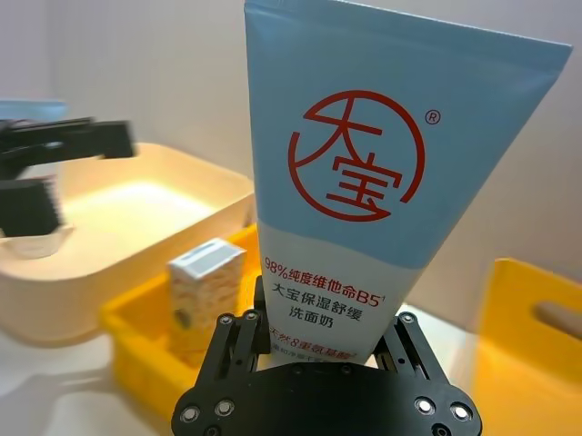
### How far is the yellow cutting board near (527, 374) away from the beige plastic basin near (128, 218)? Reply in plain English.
Roughly 56.5 centimeters in a straight line.

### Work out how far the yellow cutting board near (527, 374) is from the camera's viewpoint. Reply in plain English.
Estimated at 41.2 centimeters.

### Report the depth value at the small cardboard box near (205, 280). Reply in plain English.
It's 28.6 centimeters away.

